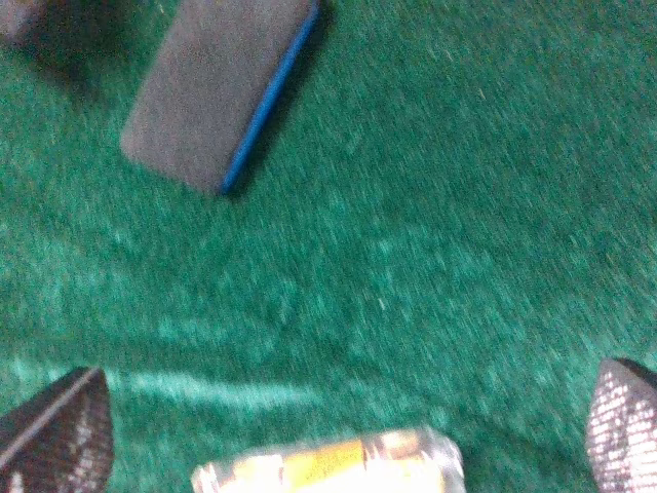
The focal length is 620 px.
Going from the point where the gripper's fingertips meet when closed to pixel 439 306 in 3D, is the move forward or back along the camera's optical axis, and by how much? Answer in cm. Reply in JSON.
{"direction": "forward", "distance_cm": 20.0}

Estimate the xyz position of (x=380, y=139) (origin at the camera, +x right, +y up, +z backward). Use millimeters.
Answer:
(27, 56, -312)

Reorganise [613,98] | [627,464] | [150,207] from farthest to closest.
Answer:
[150,207] > [613,98] > [627,464]

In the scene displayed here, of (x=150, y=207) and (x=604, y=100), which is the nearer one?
(x=604, y=100)

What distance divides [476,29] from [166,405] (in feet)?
0.825

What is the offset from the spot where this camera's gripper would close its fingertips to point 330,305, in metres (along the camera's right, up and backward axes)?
(-0.003, 0.002, -0.205)

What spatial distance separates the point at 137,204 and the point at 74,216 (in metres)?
0.035

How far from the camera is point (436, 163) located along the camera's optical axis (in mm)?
311

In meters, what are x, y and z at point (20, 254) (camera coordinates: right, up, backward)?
(-0.166, -0.002, -0.339)

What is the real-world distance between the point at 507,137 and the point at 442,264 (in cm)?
7.0

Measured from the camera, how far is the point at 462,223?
313 millimetres

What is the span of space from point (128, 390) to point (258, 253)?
0.726ft

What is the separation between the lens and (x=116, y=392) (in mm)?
103

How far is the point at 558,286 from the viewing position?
1.027ft

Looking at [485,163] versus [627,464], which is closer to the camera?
[627,464]

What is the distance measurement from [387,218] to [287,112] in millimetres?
74

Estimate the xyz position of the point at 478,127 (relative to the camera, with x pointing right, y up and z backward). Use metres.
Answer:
(0.076, 0.061, -0.307)

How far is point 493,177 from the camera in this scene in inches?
12.19

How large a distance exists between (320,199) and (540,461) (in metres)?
0.177

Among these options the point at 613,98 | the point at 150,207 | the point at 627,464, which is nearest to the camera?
the point at 627,464

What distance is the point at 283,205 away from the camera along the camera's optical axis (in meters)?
0.321

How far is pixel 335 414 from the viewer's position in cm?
32.9

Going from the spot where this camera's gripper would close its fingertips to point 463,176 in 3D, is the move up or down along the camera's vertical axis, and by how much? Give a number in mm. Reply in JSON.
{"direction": "up", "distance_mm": 68}

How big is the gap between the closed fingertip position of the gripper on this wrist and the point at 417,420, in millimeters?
218

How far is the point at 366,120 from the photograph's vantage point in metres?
0.312

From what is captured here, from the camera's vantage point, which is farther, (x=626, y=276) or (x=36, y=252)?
(x=36, y=252)

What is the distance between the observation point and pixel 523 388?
1.047 ft
